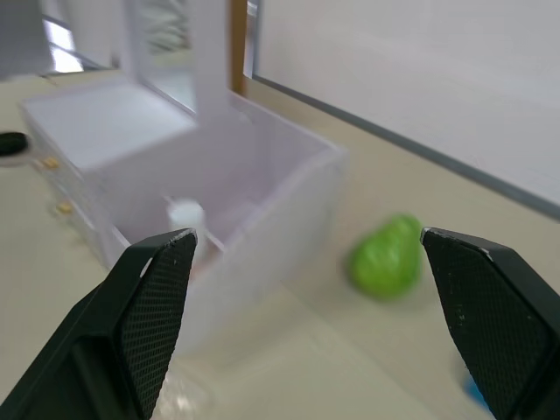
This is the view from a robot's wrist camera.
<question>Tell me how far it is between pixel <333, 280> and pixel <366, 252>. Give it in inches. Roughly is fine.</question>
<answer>Looks like 2 inches.</answer>
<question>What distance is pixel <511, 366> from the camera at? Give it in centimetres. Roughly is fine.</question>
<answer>Depth: 7 centimetres.</answer>
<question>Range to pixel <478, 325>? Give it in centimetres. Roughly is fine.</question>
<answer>8 centimetres from the camera.</answer>
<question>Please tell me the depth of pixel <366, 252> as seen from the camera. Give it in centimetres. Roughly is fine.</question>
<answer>It's 33 centimetres away.</answer>
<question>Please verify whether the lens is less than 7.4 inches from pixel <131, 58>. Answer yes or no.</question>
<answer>no</answer>
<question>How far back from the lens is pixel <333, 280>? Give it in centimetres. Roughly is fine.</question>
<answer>That's 36 centimetres.</answer>
